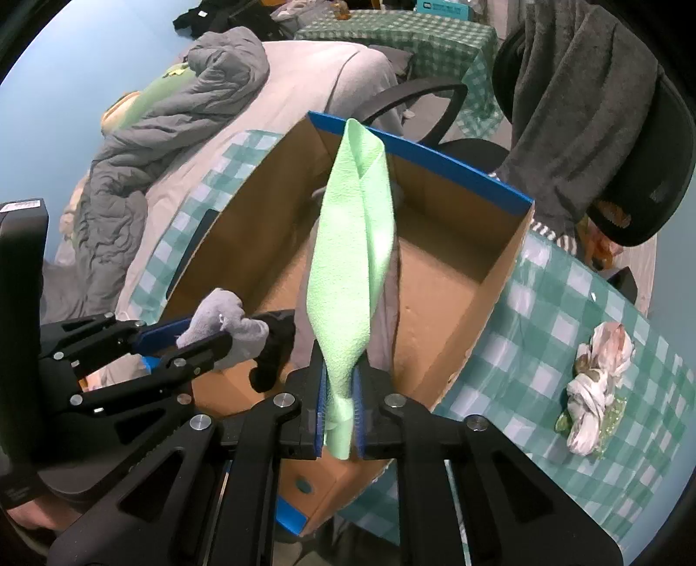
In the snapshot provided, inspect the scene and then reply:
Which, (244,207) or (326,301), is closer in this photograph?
(326,301)

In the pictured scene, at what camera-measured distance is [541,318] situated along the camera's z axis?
22.5cm

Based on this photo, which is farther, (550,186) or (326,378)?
(550,186)

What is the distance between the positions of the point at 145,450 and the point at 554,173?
2.199 ft

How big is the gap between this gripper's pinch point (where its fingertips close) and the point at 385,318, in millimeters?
127

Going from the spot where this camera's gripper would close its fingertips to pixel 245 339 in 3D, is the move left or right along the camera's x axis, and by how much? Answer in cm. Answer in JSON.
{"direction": "left", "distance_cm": 6.3}

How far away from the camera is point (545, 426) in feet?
0.633

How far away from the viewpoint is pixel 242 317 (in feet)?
0.568

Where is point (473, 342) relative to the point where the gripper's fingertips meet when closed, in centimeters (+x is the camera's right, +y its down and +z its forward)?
(8.0, -0.1, 1.4)

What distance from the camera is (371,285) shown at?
10.6 centimetres

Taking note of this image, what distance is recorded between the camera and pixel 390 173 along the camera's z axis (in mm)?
252

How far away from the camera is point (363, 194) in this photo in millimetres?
105

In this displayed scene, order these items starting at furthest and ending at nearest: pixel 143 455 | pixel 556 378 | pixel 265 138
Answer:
pixel 265 138 → pixel 556 378 → pixel 143 455

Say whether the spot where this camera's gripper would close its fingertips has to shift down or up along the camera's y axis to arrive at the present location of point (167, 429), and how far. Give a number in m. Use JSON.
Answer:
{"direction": "down", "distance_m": 0.023}

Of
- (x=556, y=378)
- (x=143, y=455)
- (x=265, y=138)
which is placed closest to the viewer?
(x=143, y=455)

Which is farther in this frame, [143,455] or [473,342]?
[473,342]

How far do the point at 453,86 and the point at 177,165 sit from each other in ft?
3.365

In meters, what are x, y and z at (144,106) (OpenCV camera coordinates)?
(-0.942, -0.865, 0.847)

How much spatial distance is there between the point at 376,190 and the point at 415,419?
88 millimetres

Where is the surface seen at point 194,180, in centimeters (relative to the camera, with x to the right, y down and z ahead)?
(-51.2, -36.8, 82.1)

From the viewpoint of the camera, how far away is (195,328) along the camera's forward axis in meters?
0.154

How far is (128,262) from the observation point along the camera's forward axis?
0.816 metres

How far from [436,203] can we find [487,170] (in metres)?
0.403

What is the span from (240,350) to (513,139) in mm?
646

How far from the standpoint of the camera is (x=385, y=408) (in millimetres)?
77

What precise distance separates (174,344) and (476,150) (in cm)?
68.5

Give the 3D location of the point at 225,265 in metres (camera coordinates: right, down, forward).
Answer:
(-0.117, -0.018, 0.266)
